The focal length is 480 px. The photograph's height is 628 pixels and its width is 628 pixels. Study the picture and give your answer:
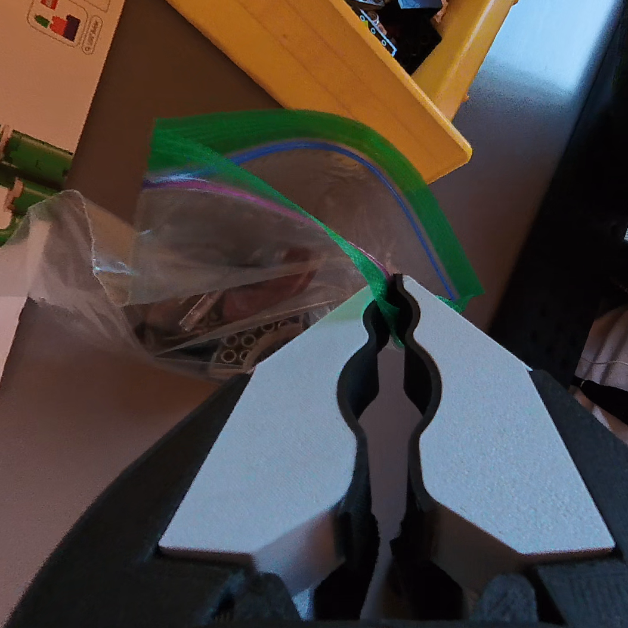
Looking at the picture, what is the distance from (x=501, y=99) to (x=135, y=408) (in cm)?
30.7

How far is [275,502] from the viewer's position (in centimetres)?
7.2

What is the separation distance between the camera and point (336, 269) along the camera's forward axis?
0.145m

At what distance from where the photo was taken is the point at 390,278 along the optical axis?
0.126m

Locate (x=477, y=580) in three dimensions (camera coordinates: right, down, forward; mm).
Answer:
(24, 39, 66)

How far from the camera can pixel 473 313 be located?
1.091ft

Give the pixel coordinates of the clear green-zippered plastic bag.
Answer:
(246,249)

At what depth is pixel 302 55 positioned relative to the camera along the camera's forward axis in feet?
0.655

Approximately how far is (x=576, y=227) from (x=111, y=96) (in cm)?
31.8

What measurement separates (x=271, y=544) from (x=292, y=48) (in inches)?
7.51

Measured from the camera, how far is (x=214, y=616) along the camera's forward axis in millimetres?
61

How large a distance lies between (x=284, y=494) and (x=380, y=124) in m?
0.178

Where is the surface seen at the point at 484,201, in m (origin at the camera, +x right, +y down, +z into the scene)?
(0.124, -0.080, 0.330)

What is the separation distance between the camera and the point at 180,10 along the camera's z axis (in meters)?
0.230

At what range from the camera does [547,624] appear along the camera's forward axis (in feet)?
0.176
